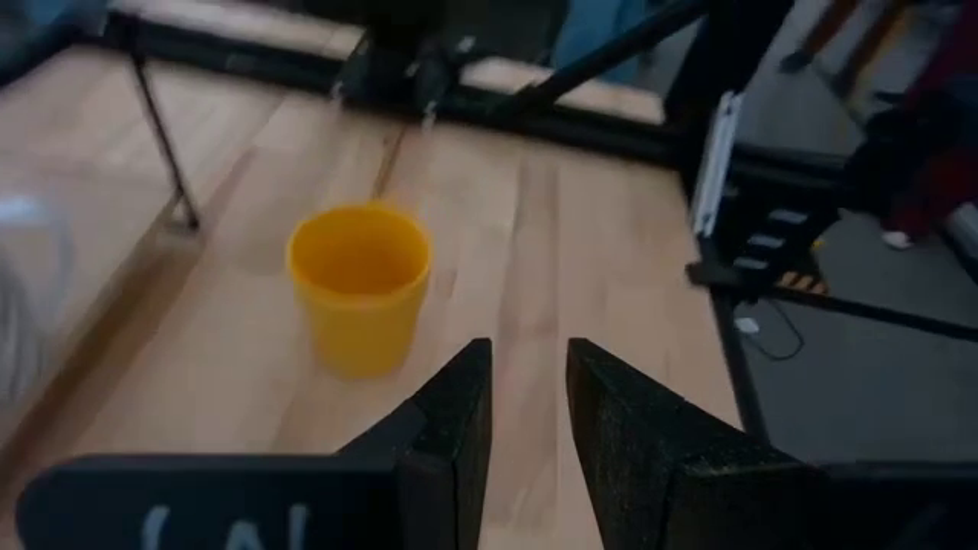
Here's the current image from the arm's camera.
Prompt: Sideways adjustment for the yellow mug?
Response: left: 10.6 cm

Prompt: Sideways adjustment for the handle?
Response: left: 23.7 cm

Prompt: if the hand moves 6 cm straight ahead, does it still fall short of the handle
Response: yes

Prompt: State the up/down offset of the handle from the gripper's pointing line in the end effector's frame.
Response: up: 0.5 cm

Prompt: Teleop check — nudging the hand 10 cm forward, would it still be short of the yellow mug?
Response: yes

